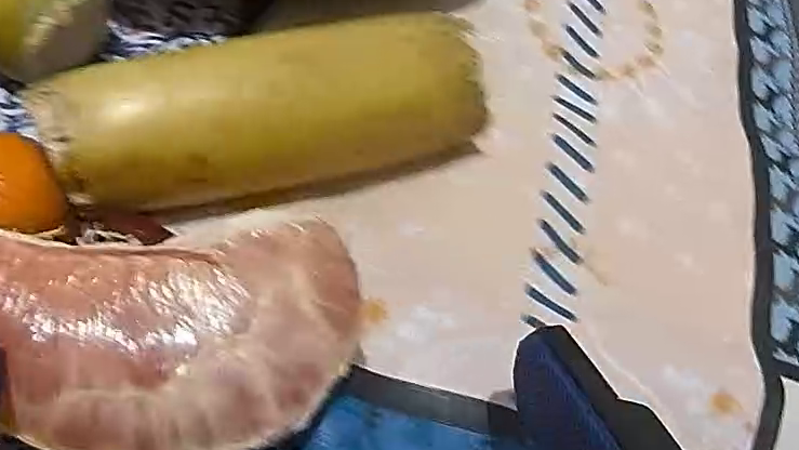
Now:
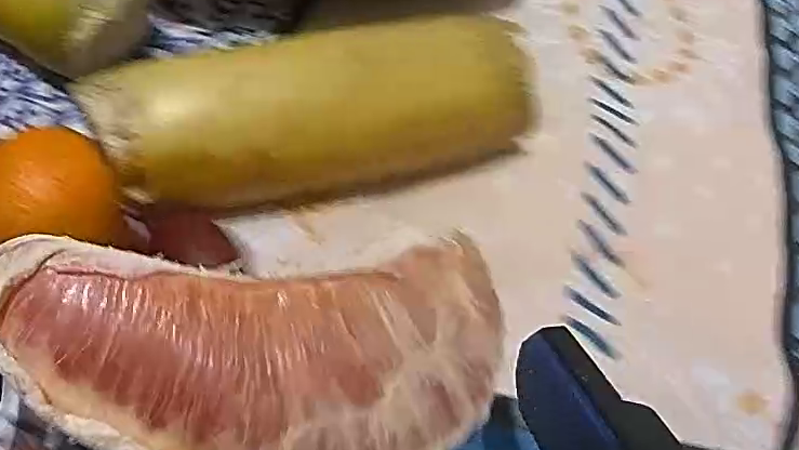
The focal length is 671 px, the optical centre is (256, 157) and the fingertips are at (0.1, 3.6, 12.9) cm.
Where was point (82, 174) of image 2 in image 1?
[26, 177]
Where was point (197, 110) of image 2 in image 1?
[131, 113]
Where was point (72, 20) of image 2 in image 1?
[27, 26]
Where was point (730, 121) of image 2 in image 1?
[700, 115]
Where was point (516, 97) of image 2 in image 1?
[468, 95]
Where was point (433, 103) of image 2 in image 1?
[378, 102]
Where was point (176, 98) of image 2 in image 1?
[111, 101]
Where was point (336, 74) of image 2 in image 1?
[275, 75]
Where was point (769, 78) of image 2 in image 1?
[743, 71]
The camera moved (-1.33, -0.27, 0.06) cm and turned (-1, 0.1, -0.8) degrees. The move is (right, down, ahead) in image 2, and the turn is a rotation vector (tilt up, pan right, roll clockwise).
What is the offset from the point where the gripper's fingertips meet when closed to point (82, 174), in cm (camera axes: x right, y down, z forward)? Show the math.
In image 1: (26, 177)
Lens distortion: too large to triangulate
Depth ≈ 13.6 cm
Right of the camera = (x − centre x) × depth ÷ focal length = (82 − 256) × 13.6 ÷ 671 = -3.5 cm
Down from the camera = (y − centre y) × depth ÷ focal length = (174 − 157) × 13.6 ÷ 671 = 0.3 cm
Offset = (right, down, depth) − fingertips = (-3.5, 0.3, 13.6) − (0.1, 3.6, 12.9) = (-3.6, -3.3, 0.7) cm
Between the fingers? no
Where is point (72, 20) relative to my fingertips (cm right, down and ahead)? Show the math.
In image 1: (27, 26)
Lens distortion: too large to triangulate
Depth ≈ 16.7 cm
Right of the camera ≈ -4.8 cm
Down from the camera ≈ -3.6 cm
Offset = (right, down, depth) − fingertips = (-4.8, -3.6, 16.7) − (0.1, 3.6, 12.9) = (-4.9, -7.2, 3.8) cm
Between the fingers? no
